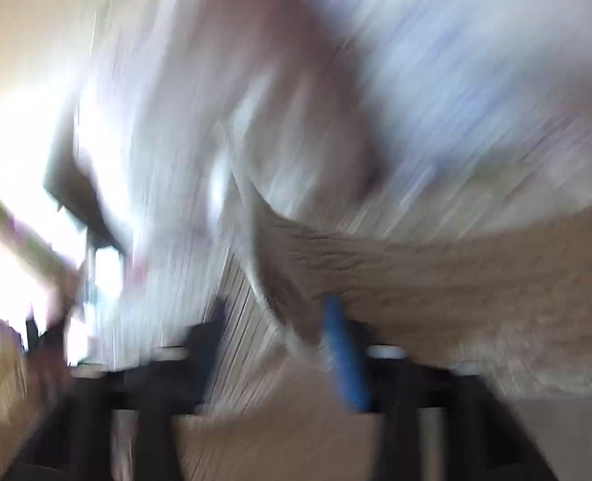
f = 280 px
Query: What's the depth of the spot at pixel 150,121 in this frame? Tell me briefly.
Result: Somewhere near 0.295 m.
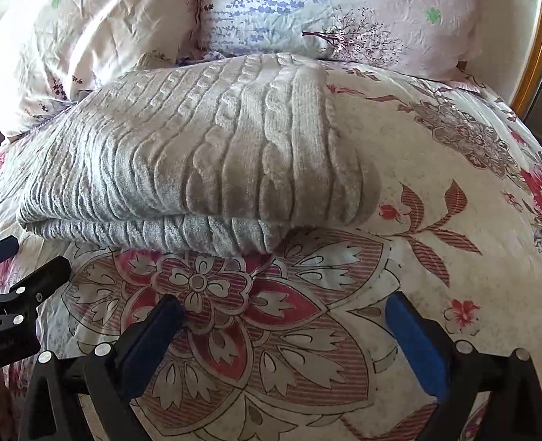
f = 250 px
Query: What's the depth of the spot at pixel 308,182 in this frame? Tell me briefly.
Result: Somewhere near 0.079 m.
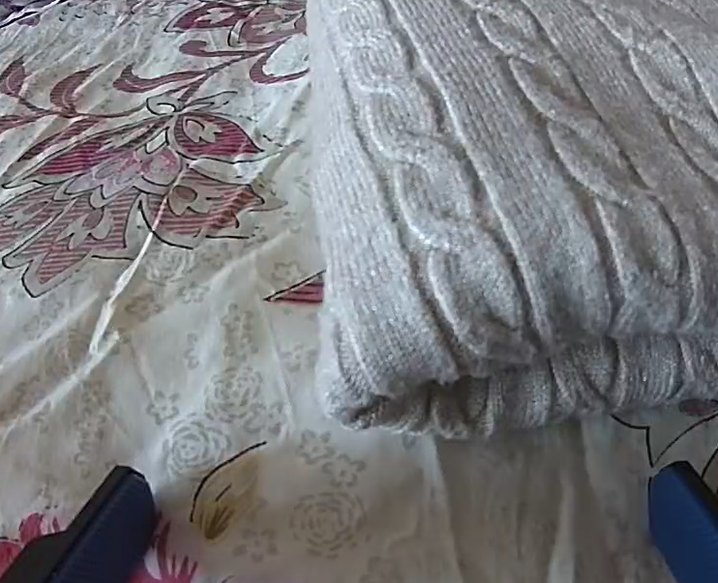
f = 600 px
Query: What's the depth of the spot at pixel 303,303 in this frame? Tell me briefly.
Result: Somewhere near 0.148 m.
